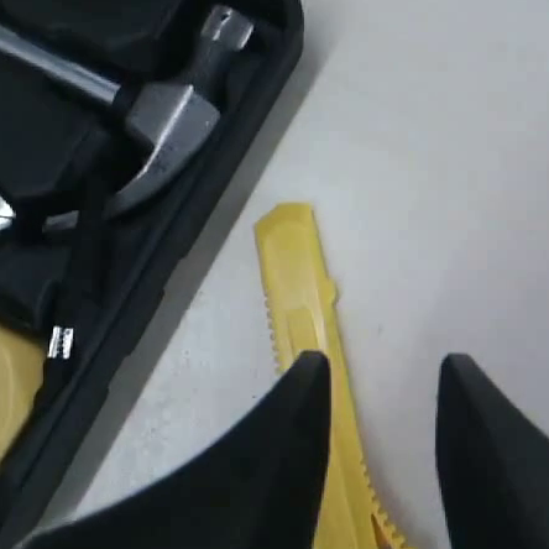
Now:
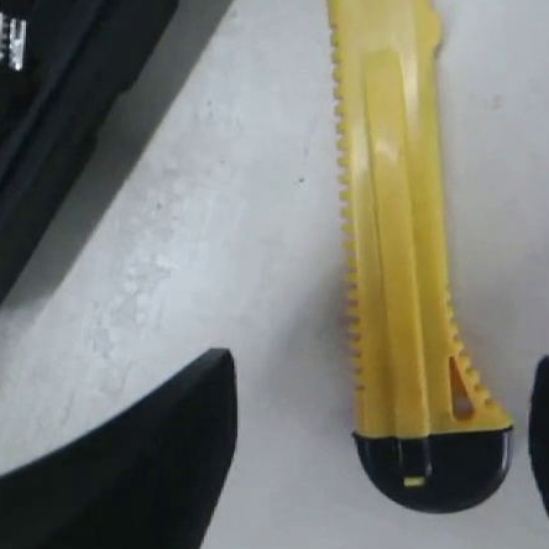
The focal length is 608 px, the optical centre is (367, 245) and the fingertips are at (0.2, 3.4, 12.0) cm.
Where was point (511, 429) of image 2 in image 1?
out of view
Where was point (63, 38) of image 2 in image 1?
[94, 333]
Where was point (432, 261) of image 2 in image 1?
[349, 444]
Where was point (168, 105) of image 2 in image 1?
[158, 358]
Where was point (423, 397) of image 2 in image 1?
[355, 548]
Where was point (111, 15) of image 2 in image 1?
[124, 313]
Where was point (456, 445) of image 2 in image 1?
out of view
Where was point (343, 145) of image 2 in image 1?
[279, 370]
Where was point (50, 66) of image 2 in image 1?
[85, 350]
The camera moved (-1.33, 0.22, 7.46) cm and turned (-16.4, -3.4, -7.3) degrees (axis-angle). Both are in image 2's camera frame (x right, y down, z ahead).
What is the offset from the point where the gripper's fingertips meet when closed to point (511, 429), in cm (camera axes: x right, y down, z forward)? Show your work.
Same point in image 1: out of view, so can't triangulate
Estimated depth: about 14.5 cm
Right of the camera = (x - centre x) * depth / focal length = (511 - 367) * 14.5 / 608 = 3.4 cm
Down from the camera = (y - centre y) * depth / focal length = (429 - 245) * 14.5 / 608 = 4.4 cm
From the fingertips = (right, down, depth) - fingertips = (3.4, 4.4, 14.5) - (0.2, 3.4, 12.0) = (3.2, 1.0, 2.5) cm
Between the fingers? no
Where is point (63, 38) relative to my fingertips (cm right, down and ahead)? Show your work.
Same point in image 1: (94, 333)
Lens distortion: small
With the camera's turn undone = (94, 333) rotated by (16.4, 3.4, 7.3) degrees = (137, 125)
Parallax in y = 125 - 38 = 87 px
Pixels from centre = 125 - 245 = -120 px
Depth = (focal length * move down - pixels from centre * move ahead) / parallax = (608 * 0.22 - (-120) * 7.46) / 87 = (133.76 - (-895.2)) / 87 = 1028.96 / 87 = 11.8 cm
Right of the camera = (x - centre x) * depth / focal length = (63 - 367) * 11.8 / 608 = -5.9 cm
Down from the camera = (y - centre y) * depth / focal length = (38 - 245) * 11.8 / 608 = -4.0 cm
From the fingertips = (right, down, depth) - fingertips = (-5.9, -4.0, 11.8) - (0.2, 3.4, 12.0) = (-6.1, -7.4, -0.2) cm
Between the fingers? no
